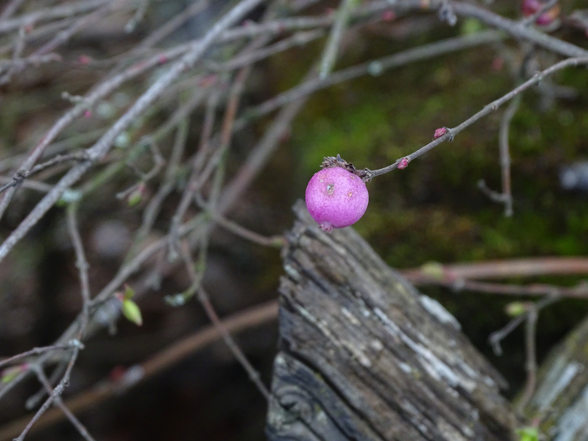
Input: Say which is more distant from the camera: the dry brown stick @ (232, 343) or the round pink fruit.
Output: dry brown stick
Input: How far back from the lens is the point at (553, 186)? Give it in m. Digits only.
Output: 0.21
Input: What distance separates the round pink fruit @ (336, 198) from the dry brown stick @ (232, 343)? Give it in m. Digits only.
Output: 0.06
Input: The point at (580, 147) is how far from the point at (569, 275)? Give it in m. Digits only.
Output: 0.04
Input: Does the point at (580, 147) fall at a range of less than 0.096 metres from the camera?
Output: No.
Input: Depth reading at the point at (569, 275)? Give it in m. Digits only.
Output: 0.20
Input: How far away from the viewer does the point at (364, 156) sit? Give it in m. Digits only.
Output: 0.23
